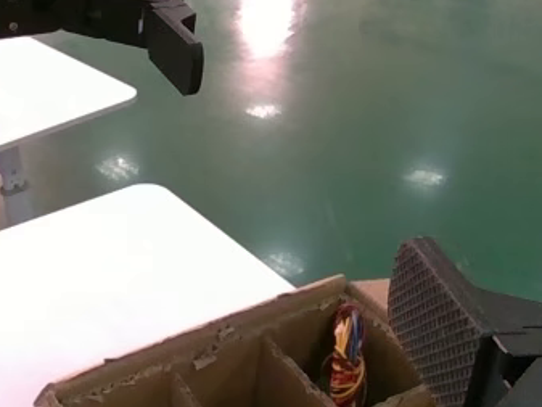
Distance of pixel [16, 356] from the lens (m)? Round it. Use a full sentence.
The photo places pixel [16, 356] at a depth of 0.9 m.
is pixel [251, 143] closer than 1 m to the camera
no
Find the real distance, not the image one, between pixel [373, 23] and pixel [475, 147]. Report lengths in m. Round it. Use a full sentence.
In the real scene, pixel [373, 23] and pixel [475, 147] are separated by 1.3 m, point to point.
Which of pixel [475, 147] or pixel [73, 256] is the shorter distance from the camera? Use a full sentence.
Of pixel [475, 147] and pixel [73, 256], the lower depth value goes to pixel [73, 256].
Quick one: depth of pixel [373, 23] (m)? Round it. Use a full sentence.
The camera depth at pixel [373, 23] is 3.8 m.
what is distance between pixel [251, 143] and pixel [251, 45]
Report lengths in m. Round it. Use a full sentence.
A straight line from pixel [251, 143] to pixel [251, 45] would be 1.0 m long.
